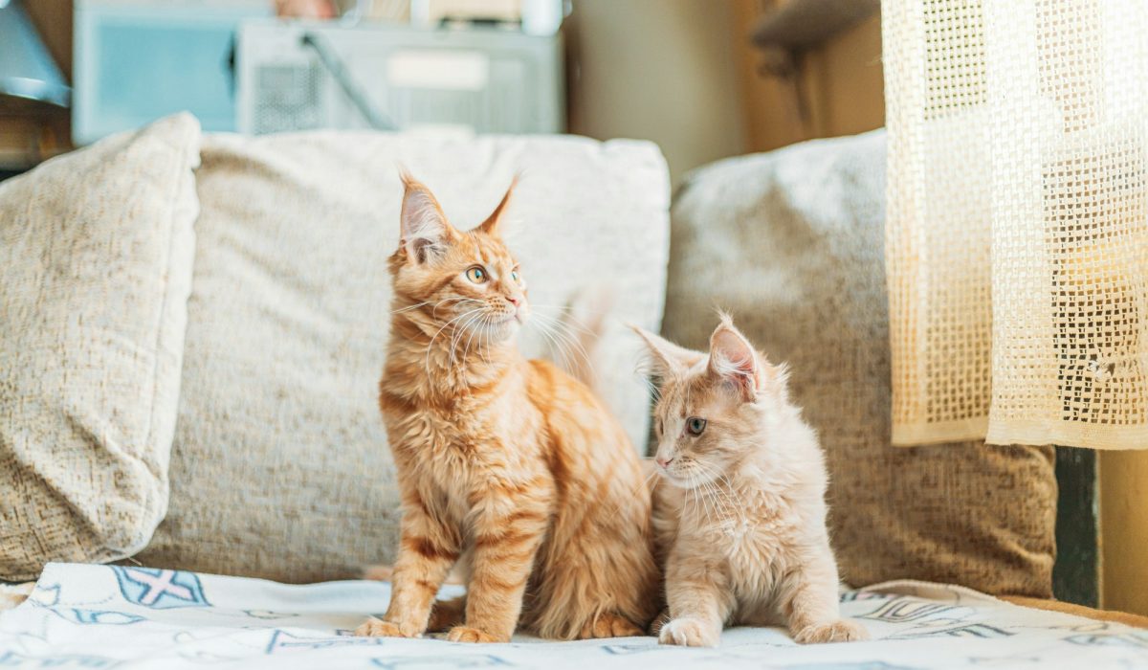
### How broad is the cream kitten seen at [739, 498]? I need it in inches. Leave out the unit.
4.8

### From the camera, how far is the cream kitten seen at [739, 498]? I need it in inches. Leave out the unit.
36.7

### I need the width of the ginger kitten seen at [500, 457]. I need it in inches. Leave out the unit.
6.3

